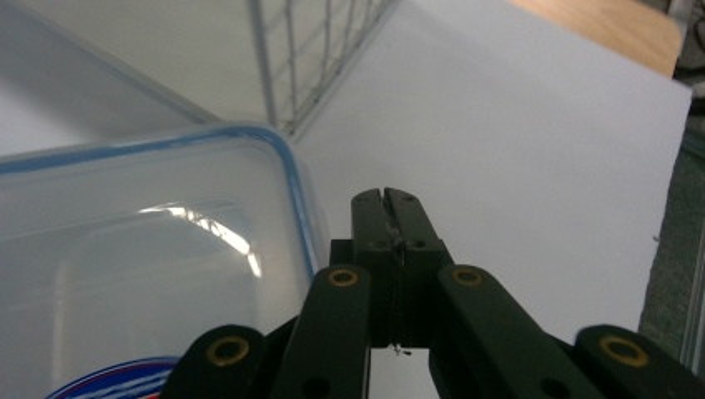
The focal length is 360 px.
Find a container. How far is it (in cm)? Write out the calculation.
Position in the image: (160, 235)
Edges: (134, 142), (167, 354)
Size in the image = sqrt((167 - 134)^2 + (354 - 142)^2) = 215 px
Physical size ≈ 11.1 cm
Depth = focal length * physical size / size in the image = 360 * 11.1 / 215 = 18.6 cm
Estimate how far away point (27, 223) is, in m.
0.178
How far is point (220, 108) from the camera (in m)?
0.197
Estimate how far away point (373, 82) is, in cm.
23.1
